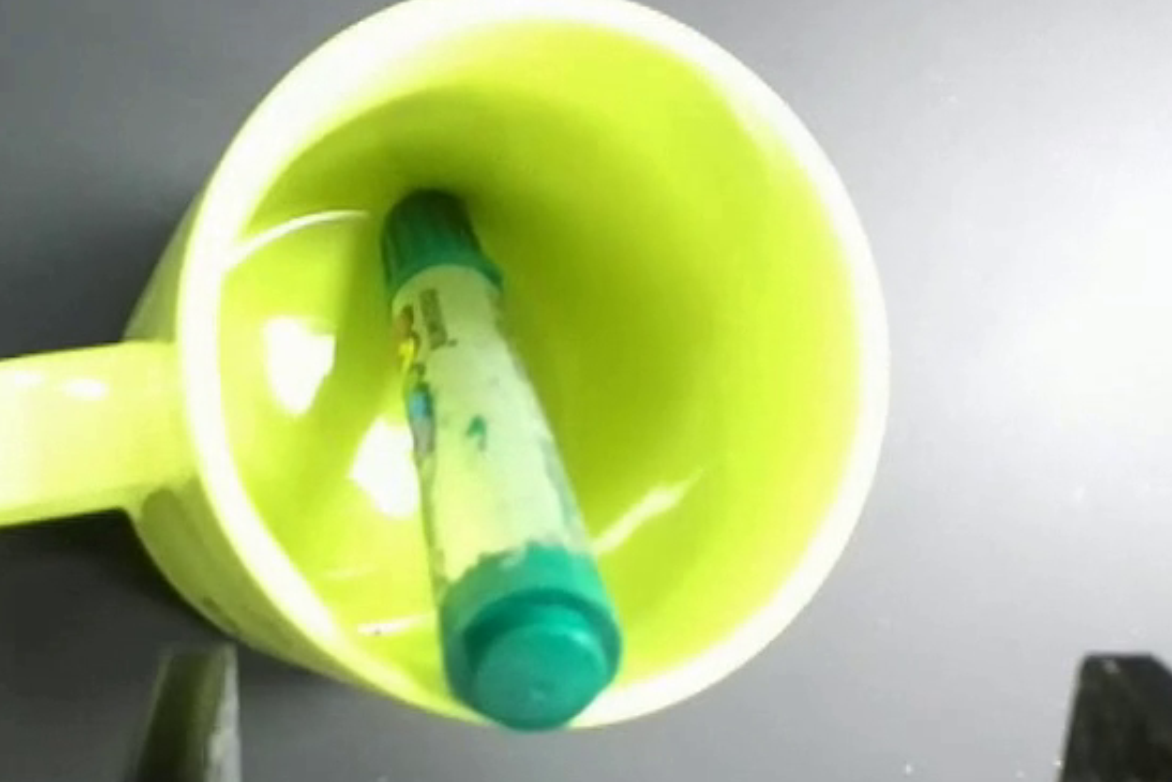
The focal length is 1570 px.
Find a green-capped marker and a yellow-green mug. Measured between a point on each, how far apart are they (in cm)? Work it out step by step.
Green-capped marker: pixel (523, 613), depth ≈ 16.4 cm
Yellow-green mug: pixel (543, 99), depth ≈ 20.6 cm
Offset in the image plane ≈ 6.5 cm
Depth offset = 20.6 - 16.4 = 4.2 cm
Straight-line distance = √(offset in the image plane² + depth offset²) = √(6.5² + 4.2²) = 7.7 cm
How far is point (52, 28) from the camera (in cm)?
26.3
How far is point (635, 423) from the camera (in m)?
0.23
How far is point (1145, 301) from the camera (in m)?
0.32
